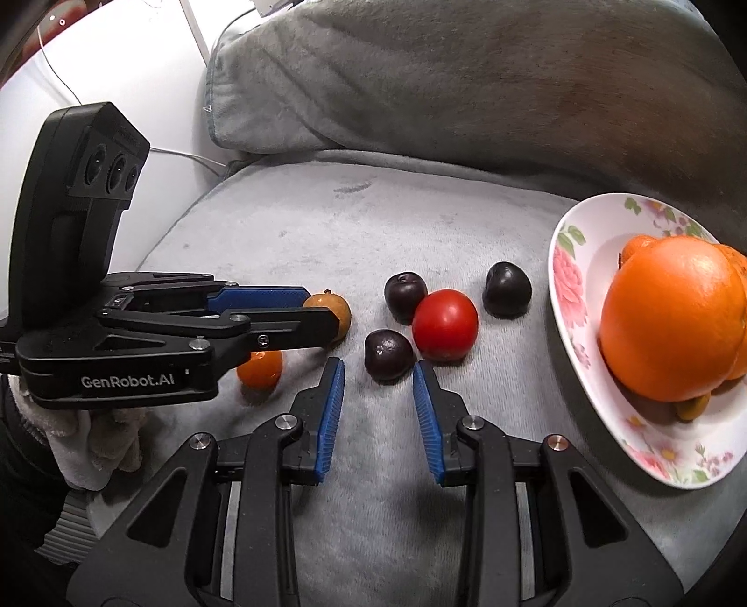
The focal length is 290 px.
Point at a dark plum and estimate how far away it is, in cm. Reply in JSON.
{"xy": [388, 354], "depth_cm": 12.5}
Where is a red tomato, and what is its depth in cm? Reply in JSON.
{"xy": [445, 325], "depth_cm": 11.8}
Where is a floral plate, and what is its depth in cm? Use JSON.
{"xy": [574, 299], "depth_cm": 10.9}
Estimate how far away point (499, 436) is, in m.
0.070
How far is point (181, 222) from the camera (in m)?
0.322
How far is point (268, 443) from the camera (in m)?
0.063
